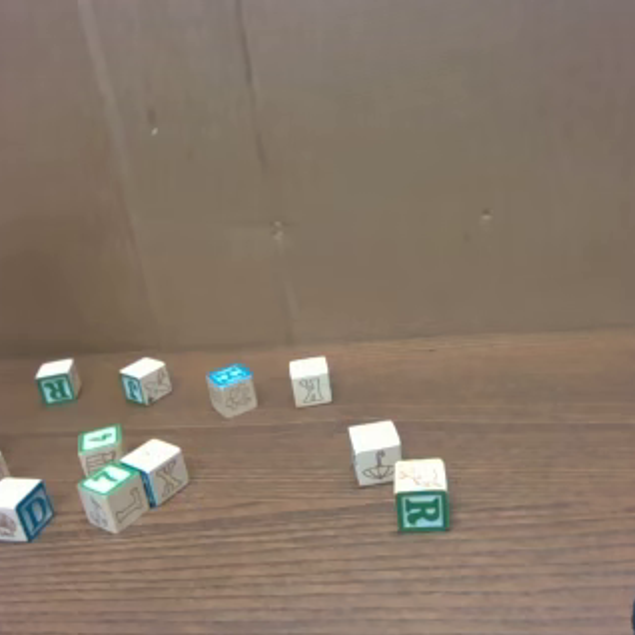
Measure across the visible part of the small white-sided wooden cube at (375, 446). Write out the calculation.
Physical span ≈ 3.7 cm
Edge pixels: (373, 424), (380, 482)
Span in the image = √((380 - 373)² + (482 - 424)²) = 58 px
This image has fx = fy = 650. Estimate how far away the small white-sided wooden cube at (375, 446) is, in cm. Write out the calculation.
Depth = focal length · physical span / span in the image = 650 · 3.7 / 58 = 41.5 cm
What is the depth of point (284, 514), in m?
0.412
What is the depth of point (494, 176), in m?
0.564
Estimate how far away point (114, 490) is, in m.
0.410
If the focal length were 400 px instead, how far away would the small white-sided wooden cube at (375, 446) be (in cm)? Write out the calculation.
Depth = focal length · physical span / span in the image = 400 · 3.7 / 58 = 25.5 cm
